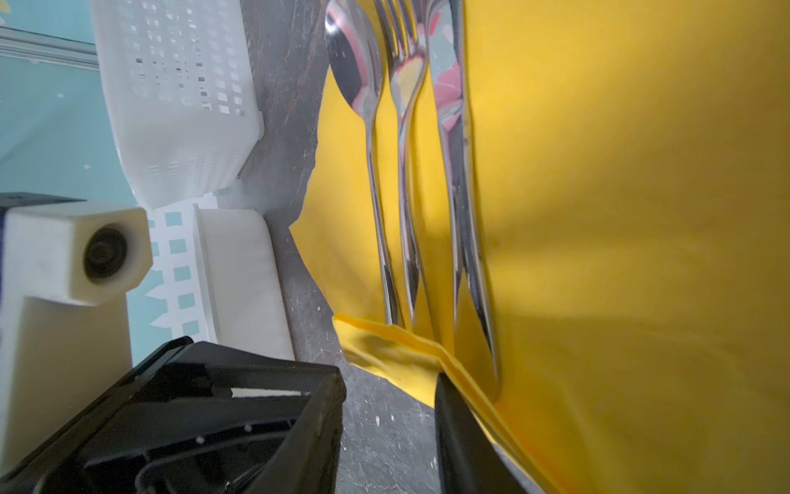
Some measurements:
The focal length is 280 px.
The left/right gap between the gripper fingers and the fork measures 7 mm to the right.
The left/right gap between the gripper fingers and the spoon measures 14 mm to the left.
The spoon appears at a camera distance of 117 mm.
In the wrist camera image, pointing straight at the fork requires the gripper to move up.
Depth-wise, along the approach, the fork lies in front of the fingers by 71 mm.
